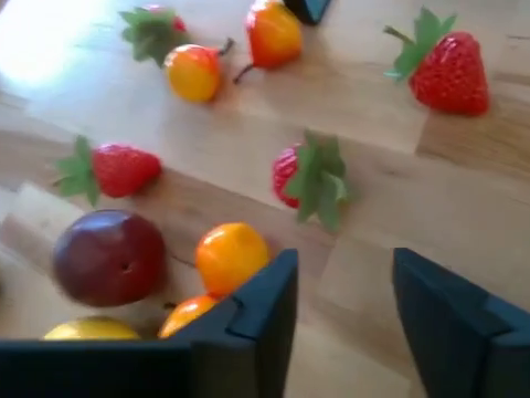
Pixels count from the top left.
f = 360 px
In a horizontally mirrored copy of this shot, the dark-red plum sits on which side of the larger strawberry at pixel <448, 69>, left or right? Right
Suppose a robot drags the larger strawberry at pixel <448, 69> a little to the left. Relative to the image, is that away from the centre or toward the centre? Toward the centre
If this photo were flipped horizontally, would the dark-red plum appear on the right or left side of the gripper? Right
